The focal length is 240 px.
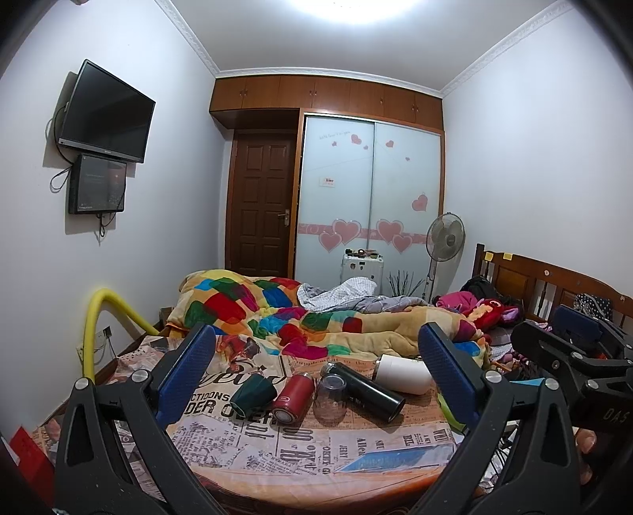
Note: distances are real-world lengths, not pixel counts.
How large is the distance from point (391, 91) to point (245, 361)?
2699 mm

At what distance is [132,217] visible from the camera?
1.236m

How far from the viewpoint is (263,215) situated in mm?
2921

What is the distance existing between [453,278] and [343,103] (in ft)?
6.638

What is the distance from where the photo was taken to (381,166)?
2.253m

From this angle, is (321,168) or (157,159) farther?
(321,168)

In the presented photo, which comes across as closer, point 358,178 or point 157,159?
point 157,159

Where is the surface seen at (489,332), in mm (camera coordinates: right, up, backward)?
(893, -397, -983)

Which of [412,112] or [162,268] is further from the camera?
[412,112]

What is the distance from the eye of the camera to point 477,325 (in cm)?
99.3

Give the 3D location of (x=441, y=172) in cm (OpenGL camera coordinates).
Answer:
(131.6, 88.3, -223.5)

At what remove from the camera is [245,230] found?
116.28 inches

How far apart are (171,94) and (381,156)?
2.018 metres

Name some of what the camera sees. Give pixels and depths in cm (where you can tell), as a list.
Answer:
- newspaper-print cloth [301, 440]: 35.9 cm
- red bottle [293, 402]: 40.2 cm
- white cup [404, 374]: 47.3 cm
- patchwork quilt [277, 309]: 113.8 cm
- yellow padded rail [90, 330]
- fan [445, 240]: 183.0 cm

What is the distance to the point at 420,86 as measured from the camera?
2035 mm

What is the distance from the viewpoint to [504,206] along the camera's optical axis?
1320mm

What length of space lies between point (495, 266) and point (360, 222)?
1.340 meters

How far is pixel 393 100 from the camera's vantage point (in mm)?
2099
